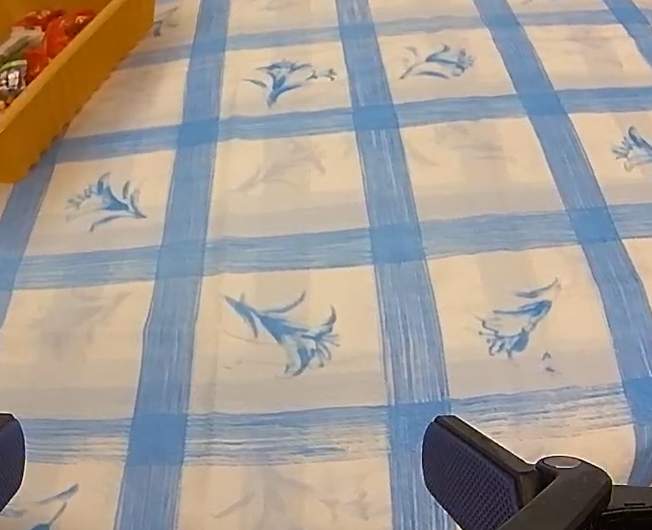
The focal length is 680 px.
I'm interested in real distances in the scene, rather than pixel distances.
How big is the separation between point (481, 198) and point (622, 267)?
0.09m

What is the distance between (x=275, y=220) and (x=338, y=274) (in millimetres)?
56

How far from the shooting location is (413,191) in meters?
0.40

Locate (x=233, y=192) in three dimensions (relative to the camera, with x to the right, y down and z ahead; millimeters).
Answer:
(-56, -44, 412)

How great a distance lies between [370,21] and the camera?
53.1 cm

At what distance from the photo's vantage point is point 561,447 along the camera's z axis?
0.29 meters

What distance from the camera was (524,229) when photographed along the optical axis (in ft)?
1.23

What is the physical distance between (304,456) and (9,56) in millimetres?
434

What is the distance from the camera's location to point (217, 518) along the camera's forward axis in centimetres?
28.1

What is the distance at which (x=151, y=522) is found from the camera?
280 mm

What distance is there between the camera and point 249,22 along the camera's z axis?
54.6 centimetres

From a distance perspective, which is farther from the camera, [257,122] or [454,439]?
[257,122]

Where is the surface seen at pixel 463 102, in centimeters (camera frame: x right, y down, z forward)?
(9.5, -10.9, 45.2)

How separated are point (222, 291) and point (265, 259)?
3.0 cm

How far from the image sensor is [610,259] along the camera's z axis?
355 millimetres

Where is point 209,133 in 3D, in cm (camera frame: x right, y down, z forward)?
(-7.8, -8.9, 45.2)

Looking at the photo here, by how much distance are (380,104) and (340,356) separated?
19.8cm

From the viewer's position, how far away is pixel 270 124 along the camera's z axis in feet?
1.48

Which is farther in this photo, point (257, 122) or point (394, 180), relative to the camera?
point (257, 122)

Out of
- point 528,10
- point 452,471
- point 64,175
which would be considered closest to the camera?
point 452,471

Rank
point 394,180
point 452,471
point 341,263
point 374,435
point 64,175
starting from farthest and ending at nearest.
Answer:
point 64,175 > point 394,180 > point 341,263 > point 374,435 > point 452,471

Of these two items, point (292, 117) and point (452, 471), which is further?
point (292, 117)

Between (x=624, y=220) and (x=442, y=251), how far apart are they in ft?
0.37
